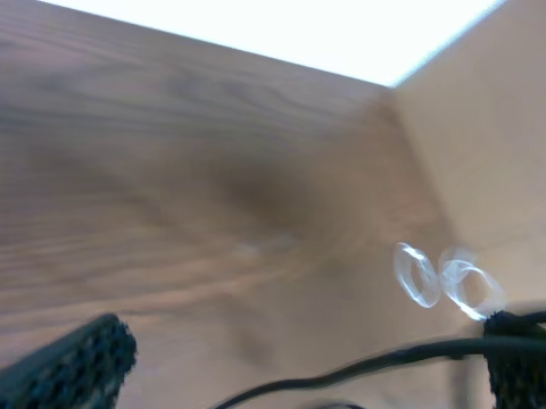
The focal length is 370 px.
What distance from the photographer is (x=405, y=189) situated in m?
0.704

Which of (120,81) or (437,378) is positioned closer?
(120,81)

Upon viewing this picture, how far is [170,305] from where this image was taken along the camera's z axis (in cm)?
35.2

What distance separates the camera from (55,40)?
1.301 ft

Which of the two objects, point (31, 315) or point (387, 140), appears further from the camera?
point (387, 140)

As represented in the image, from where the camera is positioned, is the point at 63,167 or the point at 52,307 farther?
the point at 63,167

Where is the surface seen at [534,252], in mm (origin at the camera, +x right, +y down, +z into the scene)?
(492, 91, 649)

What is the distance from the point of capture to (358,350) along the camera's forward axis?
1.519 feet

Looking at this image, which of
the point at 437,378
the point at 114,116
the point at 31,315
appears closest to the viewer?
the point at 31,315

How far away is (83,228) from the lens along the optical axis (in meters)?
0.337

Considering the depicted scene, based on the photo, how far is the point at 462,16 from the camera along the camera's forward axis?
0.678 metres

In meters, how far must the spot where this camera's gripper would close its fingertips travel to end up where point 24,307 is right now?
0.276

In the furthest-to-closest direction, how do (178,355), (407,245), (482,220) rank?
(482,220), (407,245), (178,355)

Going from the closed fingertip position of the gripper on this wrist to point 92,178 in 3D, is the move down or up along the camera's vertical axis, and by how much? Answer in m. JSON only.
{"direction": "up", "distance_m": 0.058}

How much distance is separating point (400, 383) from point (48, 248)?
1.448ft

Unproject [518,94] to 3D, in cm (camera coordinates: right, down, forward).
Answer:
(45.8, -20.5, 64.6)

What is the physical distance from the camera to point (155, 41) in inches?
18.80

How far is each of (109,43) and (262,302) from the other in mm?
339

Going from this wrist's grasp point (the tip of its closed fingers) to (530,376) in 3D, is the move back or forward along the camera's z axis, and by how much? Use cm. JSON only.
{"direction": "back", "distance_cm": 2.0}

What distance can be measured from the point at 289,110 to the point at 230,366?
0.384 metres

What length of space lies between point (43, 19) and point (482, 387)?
0.792 metres

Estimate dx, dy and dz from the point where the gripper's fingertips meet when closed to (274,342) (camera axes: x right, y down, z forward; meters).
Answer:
(-0.005, 0.115, 0.304)

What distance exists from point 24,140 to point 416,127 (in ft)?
2.371

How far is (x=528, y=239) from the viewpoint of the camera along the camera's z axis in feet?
2.150

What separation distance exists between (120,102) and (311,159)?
0.897ft

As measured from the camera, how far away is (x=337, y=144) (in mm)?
624

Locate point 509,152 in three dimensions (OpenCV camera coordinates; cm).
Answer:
(45.4, -10.0, 66.8)
